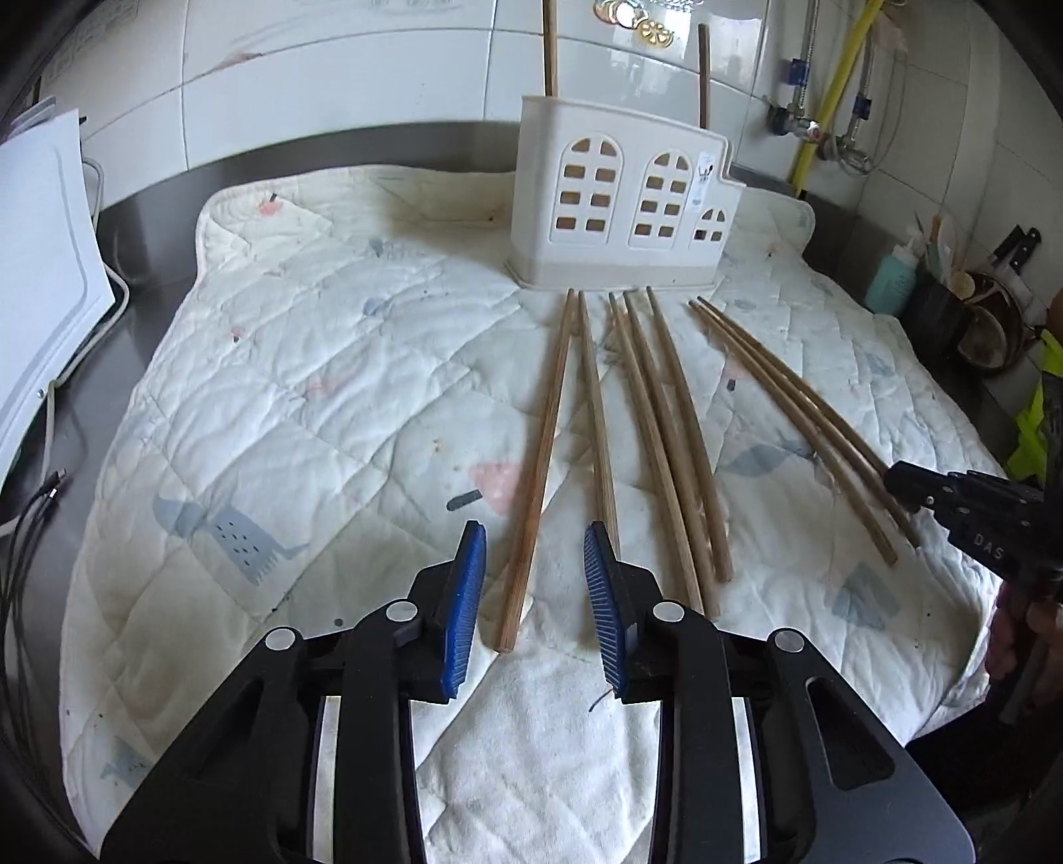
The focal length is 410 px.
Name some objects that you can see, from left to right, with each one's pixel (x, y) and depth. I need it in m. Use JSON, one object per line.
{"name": "white quilted pad", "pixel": [351, 374], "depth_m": 0.204}
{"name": "wooden chopstick", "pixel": [604, 483], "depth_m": 0.169}
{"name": "white plastic utensil holder", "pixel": [604, 196], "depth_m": 0.248}
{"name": "wooden chopstick", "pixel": [644, 411], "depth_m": 0.203}
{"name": "wooden chopstick", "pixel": [722, 559], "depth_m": 0.148}
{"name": "wooden chopstick", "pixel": [785, 378], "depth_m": 0.245}
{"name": "wooden chopstick", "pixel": [808, 429], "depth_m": 0.211}

